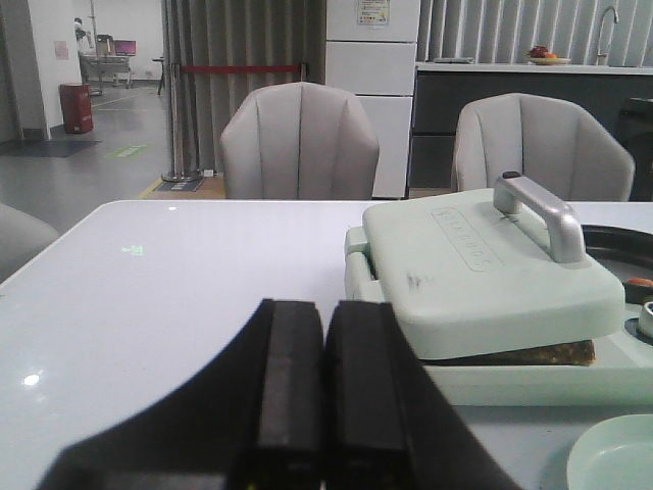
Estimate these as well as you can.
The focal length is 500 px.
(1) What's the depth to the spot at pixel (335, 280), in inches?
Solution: 24.6 inches
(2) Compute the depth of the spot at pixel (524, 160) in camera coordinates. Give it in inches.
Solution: 57.1 inches
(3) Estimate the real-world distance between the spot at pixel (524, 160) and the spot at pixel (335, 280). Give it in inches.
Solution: 40.4 inches
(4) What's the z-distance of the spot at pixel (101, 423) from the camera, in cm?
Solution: 38.7 centimetres
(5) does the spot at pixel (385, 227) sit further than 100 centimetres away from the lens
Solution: no
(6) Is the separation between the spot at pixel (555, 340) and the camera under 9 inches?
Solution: no
